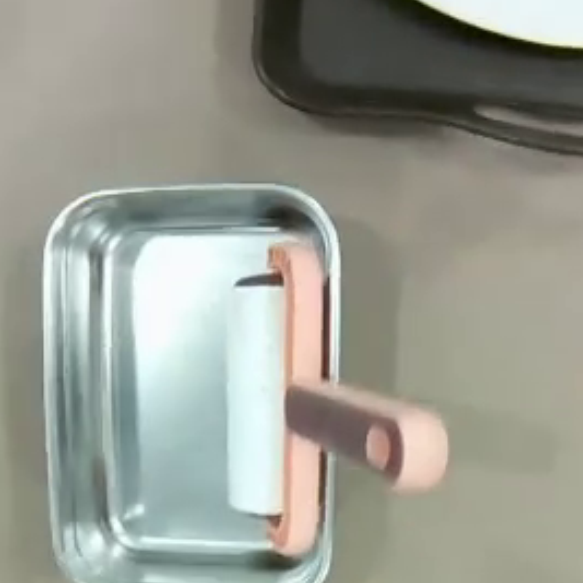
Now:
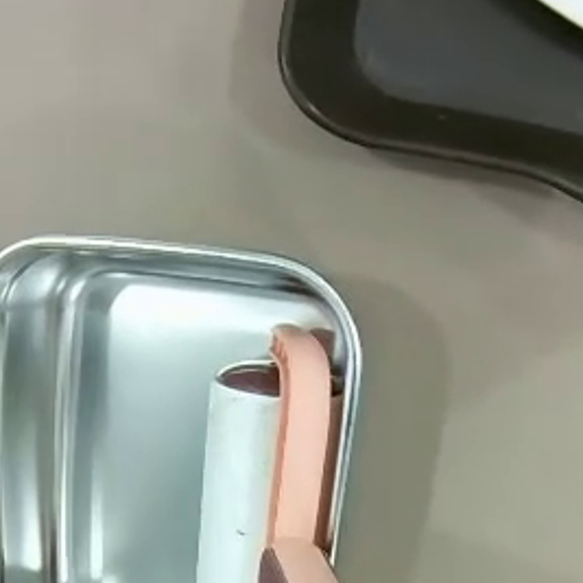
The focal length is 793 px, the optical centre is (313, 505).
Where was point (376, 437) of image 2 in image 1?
[349, 329]
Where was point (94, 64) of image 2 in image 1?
[108, 82]
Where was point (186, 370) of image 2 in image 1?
[201, 302]
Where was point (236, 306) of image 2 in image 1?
[236, 242]
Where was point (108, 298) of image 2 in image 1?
[134, 255]
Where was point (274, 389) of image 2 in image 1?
[278, 282]
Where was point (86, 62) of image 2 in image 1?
[100, 81]
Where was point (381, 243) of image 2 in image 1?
[335, 187]
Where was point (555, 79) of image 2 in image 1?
[444, 59]
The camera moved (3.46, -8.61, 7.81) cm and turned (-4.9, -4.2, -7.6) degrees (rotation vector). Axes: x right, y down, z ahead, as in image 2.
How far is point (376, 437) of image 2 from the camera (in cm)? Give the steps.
In image 1: (349, 329)
Lens distortion: small
Corrected for the turn = (349, 329) rotated by (4.9, 4.2, 7.6) degrees = (437, 265)
Parallax in y = 265 - 437 = -172 px
Pixels from centre = 265 - 505 = -240 px
Depth = (focal length * move down - pixels from centre * move ahead) / parallax = (793 * (-8.61) - (-240) * 7.81) / (-172) = (-6827.73 - (-1874.4)) / (-172) = -4953.33 / (-172) = 28.8 cm
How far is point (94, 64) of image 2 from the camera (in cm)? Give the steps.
In image 1: (108, 82)
Lens distortion: too large to triangulate
Estimated depth ~ 25.6 cm
